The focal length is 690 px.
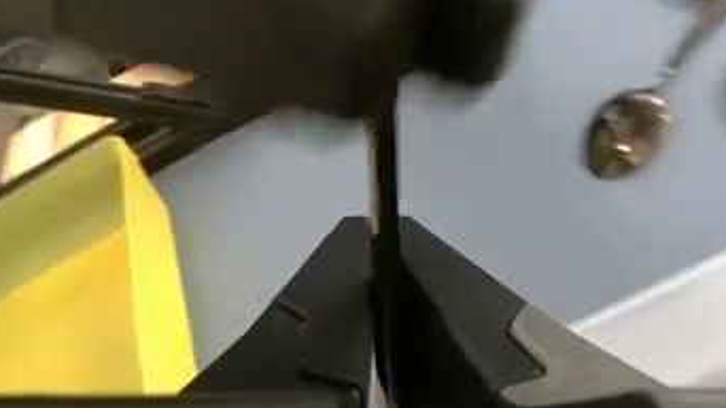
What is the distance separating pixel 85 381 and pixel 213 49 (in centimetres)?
41.2

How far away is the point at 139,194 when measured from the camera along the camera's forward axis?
0.449 metres

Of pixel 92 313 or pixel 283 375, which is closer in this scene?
pixel 283 375

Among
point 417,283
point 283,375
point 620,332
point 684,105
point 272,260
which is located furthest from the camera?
point 272,260

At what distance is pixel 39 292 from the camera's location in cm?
49.6

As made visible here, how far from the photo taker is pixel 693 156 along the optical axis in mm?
358

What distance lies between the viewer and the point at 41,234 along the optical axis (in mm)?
491

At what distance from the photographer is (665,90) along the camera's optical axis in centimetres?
39.2

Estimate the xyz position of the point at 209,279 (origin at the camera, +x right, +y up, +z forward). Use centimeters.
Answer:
(-9.8, -4.7, 44.1)

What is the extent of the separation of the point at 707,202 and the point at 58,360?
0.388 m

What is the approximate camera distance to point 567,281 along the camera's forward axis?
0.341 m

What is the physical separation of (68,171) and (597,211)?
0.346 metres

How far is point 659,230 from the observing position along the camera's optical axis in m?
0.340

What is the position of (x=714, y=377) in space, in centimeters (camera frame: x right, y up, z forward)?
(14.0, -6.8, 29.0)

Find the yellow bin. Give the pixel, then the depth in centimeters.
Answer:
(54,287), 49.4 centimeters

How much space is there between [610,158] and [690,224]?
0.057 metres

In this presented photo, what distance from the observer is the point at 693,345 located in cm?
27.4

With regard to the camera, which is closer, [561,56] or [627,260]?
[627,260]
